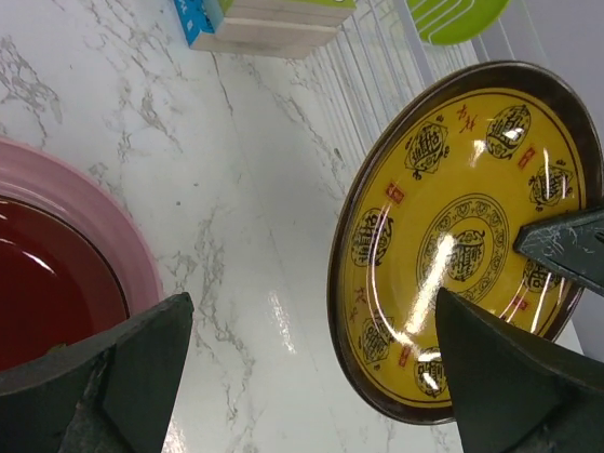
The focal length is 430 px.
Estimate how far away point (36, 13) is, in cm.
28.5
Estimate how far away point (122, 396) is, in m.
0.10
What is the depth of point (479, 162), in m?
0.18
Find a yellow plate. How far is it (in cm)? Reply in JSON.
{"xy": [491, 154], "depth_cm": 17.8}
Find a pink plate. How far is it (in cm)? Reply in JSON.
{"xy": [1, 167], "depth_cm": 23.5}
